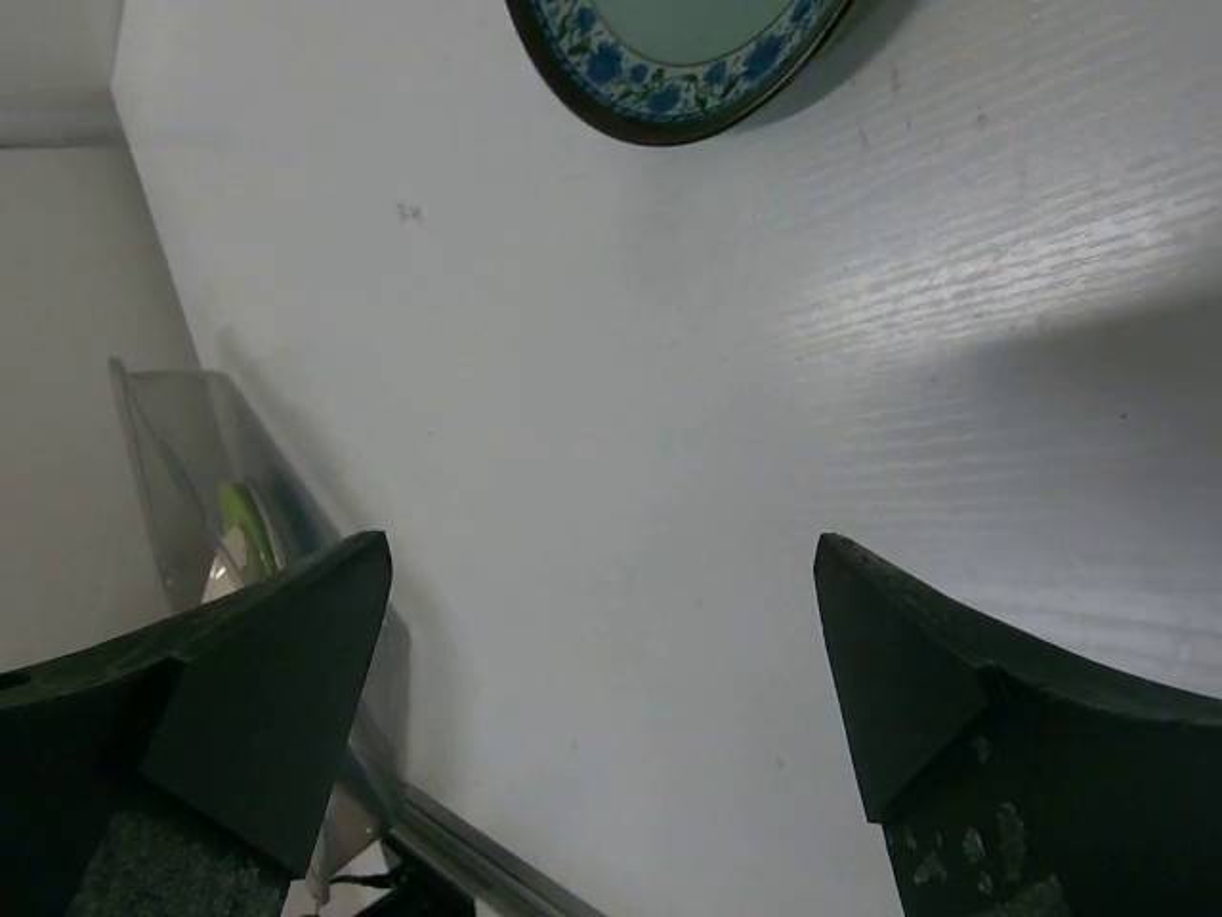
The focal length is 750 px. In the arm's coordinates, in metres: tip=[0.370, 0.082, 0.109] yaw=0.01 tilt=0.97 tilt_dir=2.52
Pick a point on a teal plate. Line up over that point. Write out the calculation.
Teal plate: pixel (659, 90)
Spot straight below the gripper: (863, 446)
Gap right in the image ≈ -0.067 m
Gap up in the image ≈ 0.091 m
Image right, in the arm's axes = (cos(yaw), sin(yaw)) = (cos(0.01), sin(0.01)) = (1.000, 0.010)
Image up, in the arm's axes = (-sin(yaw), cos(yaw)) = (-0.010, 1.000)
Move = gap right × image right + gap up × image up = -0.067 × (1.000, 0.010) + 0.091 × (-0.010, 1.000) = (-0.068, 0.090) m
Goal = tip + move = (0.370, 0.082) + (-0.068, 0.090) = (0.302, 0.172) m
Length of the move = √((-0.068)² + 0.090²) = 0.113 m
Lined up before moving (within 0.02 m)? 0.113 ≥ 0.02, so no
